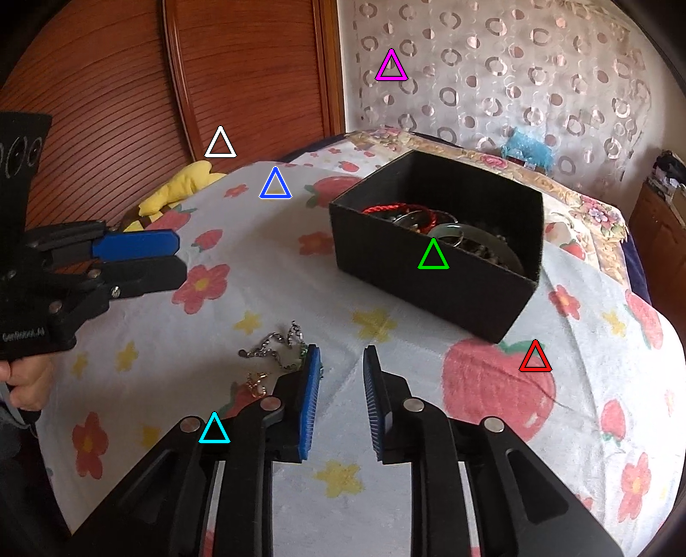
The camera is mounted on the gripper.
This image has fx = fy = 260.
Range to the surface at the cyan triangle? About 2.7 in from the camera.
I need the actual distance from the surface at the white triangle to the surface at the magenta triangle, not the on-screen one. Somewhere around 61.8 in.
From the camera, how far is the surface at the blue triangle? 12.3 in or so.
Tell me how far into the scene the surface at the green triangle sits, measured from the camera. Its depth is about 5.1 in.
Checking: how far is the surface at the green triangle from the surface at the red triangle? Estimated: 3.9 in.
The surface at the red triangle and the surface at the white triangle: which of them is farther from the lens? Probably the surface at the white triangle.
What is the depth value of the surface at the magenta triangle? Roughly 55.6 in.
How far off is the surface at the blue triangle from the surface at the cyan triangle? My estimate is 12.1 in.
